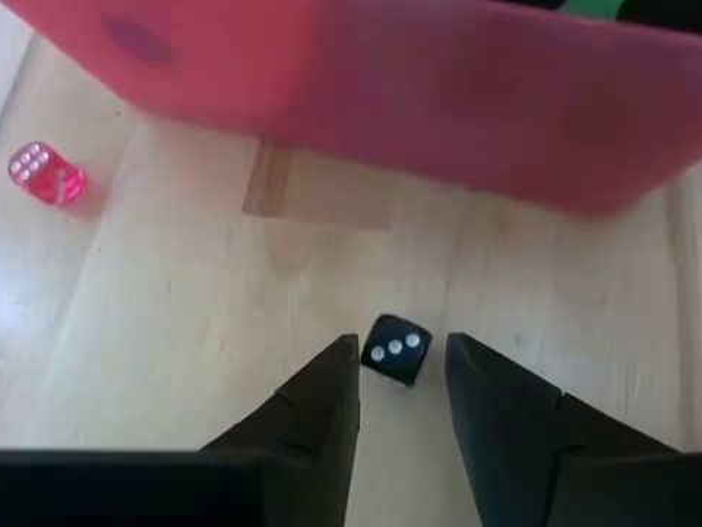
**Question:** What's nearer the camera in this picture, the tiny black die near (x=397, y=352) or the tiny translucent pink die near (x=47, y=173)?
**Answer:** the tiny black die

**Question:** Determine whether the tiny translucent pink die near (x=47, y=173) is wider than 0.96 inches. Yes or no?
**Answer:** no

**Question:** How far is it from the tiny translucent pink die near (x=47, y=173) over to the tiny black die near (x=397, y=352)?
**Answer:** roughly 4.5 inches

